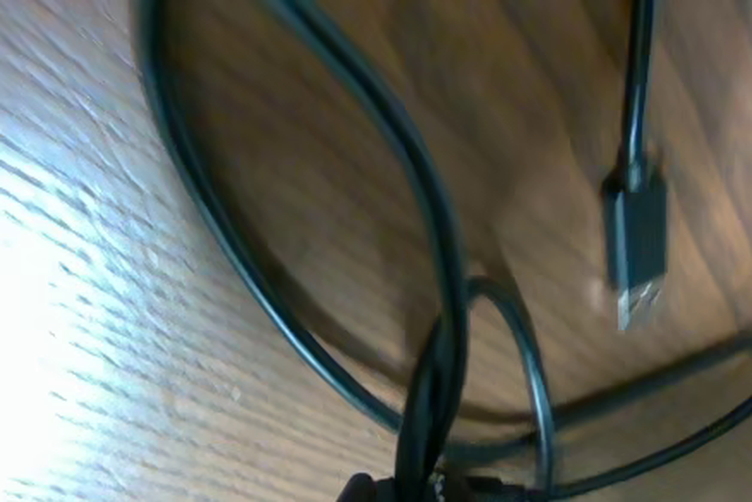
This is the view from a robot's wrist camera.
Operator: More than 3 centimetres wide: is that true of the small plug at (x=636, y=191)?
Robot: No.
